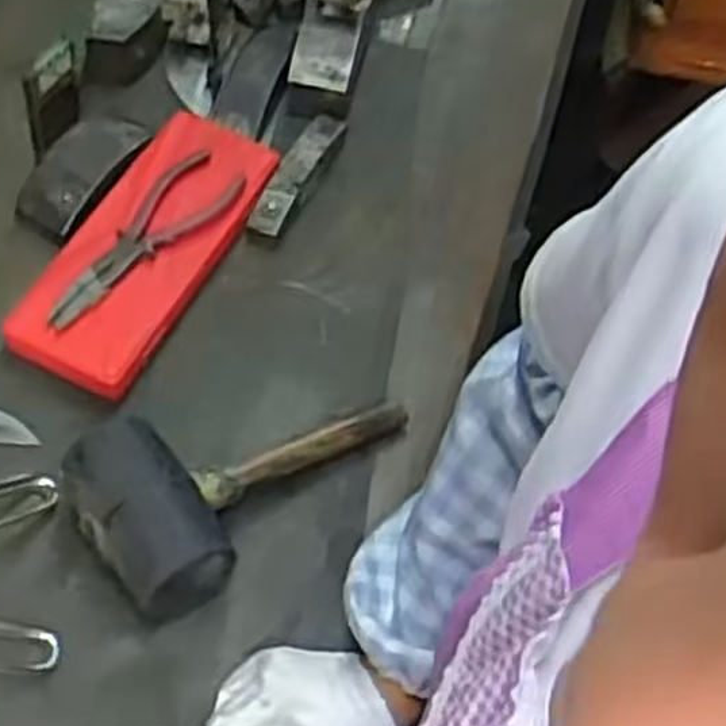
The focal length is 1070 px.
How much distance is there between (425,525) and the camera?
1.897ft

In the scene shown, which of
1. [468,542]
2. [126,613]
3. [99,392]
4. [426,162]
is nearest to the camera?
[468,542]

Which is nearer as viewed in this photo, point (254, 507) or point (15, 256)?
point (254, 507)

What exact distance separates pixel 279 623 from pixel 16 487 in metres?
0.196

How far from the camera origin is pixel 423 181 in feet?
3.081

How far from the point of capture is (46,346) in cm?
74.9

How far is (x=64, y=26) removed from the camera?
1.002 m

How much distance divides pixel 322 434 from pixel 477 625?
0.383 m

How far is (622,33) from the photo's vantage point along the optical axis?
152.3 centimetres

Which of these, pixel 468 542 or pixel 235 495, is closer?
pixel 468 542

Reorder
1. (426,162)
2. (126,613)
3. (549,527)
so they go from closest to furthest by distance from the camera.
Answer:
1. (549,527)
2. (126,613)
3. (426,162)

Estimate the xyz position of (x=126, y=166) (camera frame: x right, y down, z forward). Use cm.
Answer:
(-18.9, -15.7, 85.2)

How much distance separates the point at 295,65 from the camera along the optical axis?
0.936 m

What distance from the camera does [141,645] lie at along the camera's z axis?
65.6 centimetres

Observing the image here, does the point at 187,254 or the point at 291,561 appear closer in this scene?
the point at 291,561

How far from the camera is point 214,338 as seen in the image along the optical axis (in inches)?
30.96

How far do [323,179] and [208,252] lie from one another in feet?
0.445

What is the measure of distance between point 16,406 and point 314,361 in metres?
0.221

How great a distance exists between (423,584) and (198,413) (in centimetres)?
24.5

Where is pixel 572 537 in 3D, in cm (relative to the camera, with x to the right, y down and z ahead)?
(6.0, 5.0, 31.2)

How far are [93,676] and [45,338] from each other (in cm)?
24.5

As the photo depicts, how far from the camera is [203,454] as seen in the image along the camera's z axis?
74.7cm

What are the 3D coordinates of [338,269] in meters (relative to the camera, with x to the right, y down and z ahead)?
(-0.020, -0.074, 0.860)
